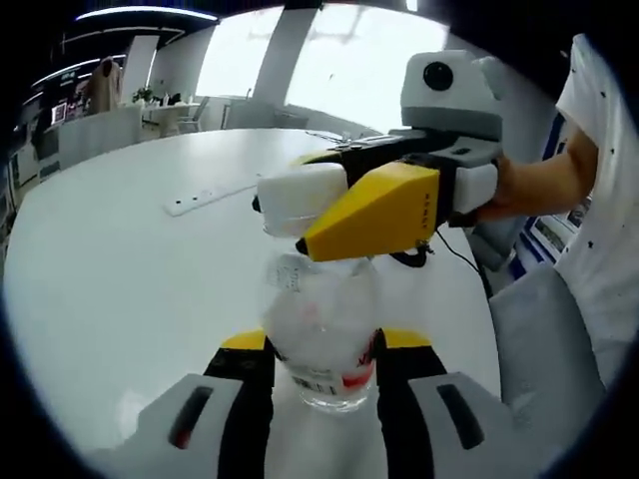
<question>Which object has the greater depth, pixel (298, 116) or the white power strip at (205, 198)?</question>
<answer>pixel (298, 116)</answer>
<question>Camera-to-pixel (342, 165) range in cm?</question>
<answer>10.2</answer>
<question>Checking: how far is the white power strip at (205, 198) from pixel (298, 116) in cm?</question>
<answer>239.3</answer>
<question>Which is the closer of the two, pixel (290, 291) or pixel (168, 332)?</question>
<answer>pixel (290, 291)</answer>
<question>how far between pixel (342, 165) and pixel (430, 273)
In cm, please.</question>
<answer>33.5</answer>
